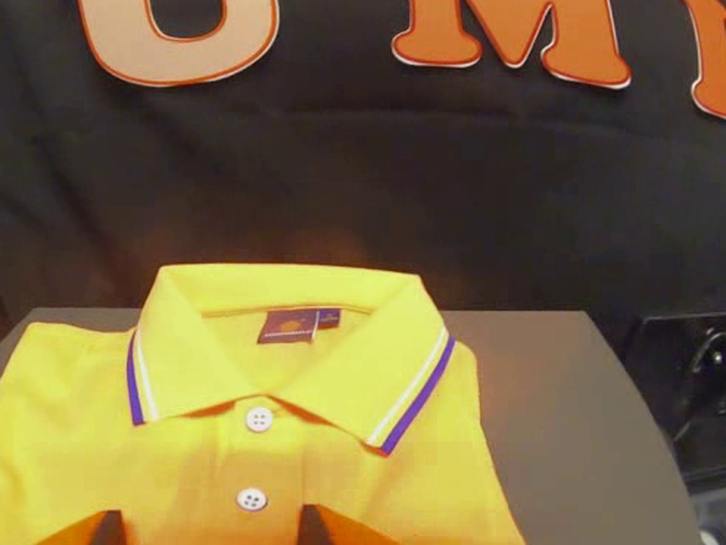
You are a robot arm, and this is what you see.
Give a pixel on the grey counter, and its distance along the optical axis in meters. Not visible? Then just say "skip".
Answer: x=570, y=445, 0.228 m
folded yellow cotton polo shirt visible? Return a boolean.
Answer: true
